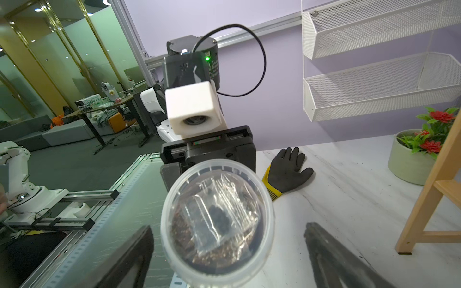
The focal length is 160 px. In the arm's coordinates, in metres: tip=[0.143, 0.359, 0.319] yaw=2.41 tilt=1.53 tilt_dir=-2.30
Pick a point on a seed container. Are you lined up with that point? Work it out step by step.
Seed container: pixel (217, 224)
Where the gripper would land if lowered straight down: (228, 232)
Gap right in the image ~ -0.007 m
Gap up in the image ~ 0.003 m
Image right, in the arm's axes = (cos(yaw), sin(yaw)) = (cos(2.41), sin(2.41)) = (-0.744, 0.668)
Image up, in the arm's axes = (-sin(yaw), cos(yaw)) = (-0.668, -0.744)
Move = gap right * image right + gap up * image up = -0.007 * (-0.744, 0.668) + 0.003 * (-0.668, -0.744) = (0.003, -0.007) m
New position = tip + move = (0.143, 0.359) + (0.003, -0.007) = (0.146, 0.352) m
Length of the move = sqrt(0.003**2 + (-0.007)**2) = 0.008 m
Lined up (within 0.02 m)? 0.008 < 0.02, so yes
